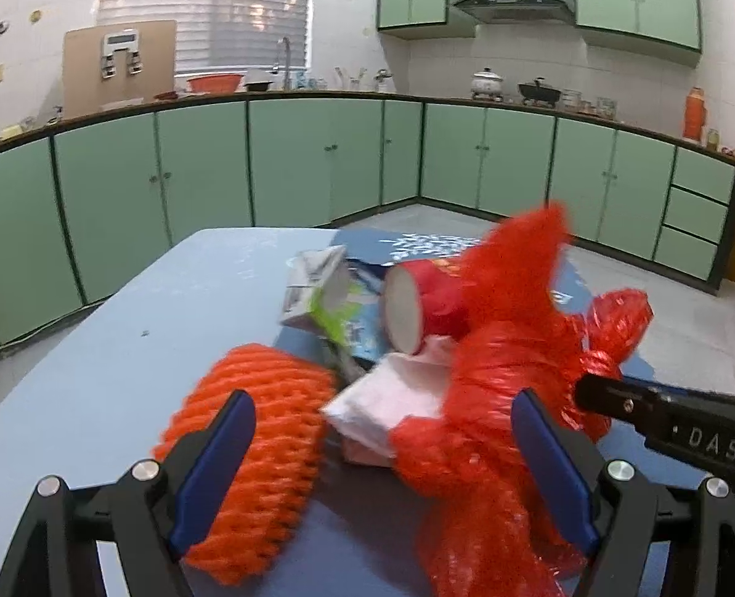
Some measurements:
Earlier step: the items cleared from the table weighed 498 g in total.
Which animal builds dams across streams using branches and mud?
The beaver.
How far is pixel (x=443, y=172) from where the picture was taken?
2.490m
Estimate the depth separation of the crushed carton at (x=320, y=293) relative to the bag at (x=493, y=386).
0.057m
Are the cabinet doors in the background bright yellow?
No, they're green.
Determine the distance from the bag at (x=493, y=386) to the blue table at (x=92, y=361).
0.319m
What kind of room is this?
It looks like a kitchen with cabinets and a counter along the walls.
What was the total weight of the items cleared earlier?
498 g
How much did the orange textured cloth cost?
Can't tell from the photo.
